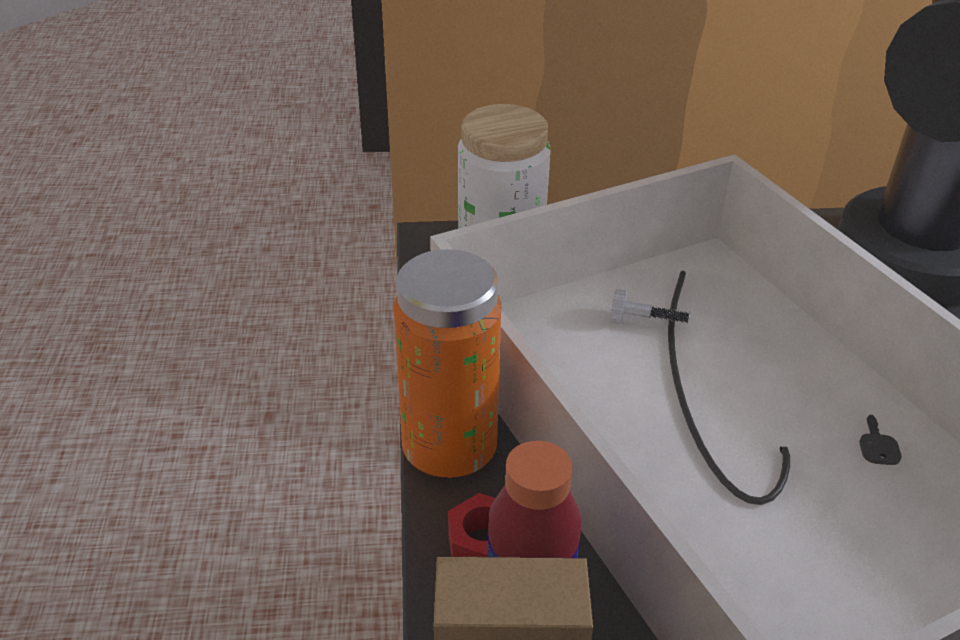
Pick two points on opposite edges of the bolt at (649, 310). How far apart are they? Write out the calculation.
True span ≈ 5.6 cm
Endpoints: (612, 304), (688, 318)
Span in pixels = √((688 − 612)² + (318 − 304)²) = 77 px
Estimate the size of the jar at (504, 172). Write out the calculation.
True span ≈ 8.3 cm
Endpoints: (504, 104), (504, 215)
Span in pixels = 215 − 104 = 111 px
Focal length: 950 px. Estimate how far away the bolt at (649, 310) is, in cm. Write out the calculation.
Distance = focal length × true span / span in pixels = 950 × 5.6 / 77 = 69.1 cm
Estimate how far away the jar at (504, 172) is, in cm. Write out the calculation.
Distance = focal length × true span / span in pixels = 950 × 8.3 / 111 = 71.0 cm
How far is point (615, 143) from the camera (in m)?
1.135
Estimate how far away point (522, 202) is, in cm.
69.7
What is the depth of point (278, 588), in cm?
130.8
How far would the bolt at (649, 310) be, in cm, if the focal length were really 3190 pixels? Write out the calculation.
Distance = focal length × true span / span in pixels = 3190 × 5.6 / 77 = 232.0 cm
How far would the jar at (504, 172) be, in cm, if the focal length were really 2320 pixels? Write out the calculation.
Distance = focal length × true span / span in pixels = 2320 × 8.3 / 111 = 173.5 cm
